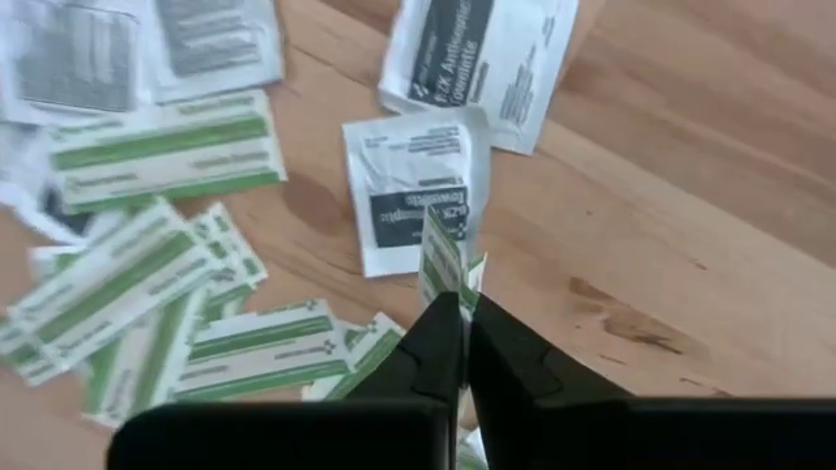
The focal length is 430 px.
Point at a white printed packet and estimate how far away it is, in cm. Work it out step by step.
Pixel: (477, 51)
Edges: (391, 32), (555, 79)
Apparent size = sqrt((555 - 391)^2 + (79 - 32)^2) = 171 px
Real size: about 5.6 cm
Distance = focal length * real size / apparent size = 430 * 5.6 / 171 = 14.1 cm
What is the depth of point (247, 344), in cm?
17.6
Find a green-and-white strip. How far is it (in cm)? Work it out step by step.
Pixel: (190, 149)
Edges: (157, 107), (173, 197)
Apparent size = sqrt((173 - 157)^2 + (197 - 107)^2) = 91 px
Real size: about 3.3 cm
Distance = focal length * real size / apparent size = 430 * 3.3 / 91 = 15.6 cm
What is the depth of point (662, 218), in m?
0.15
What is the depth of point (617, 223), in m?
0.15
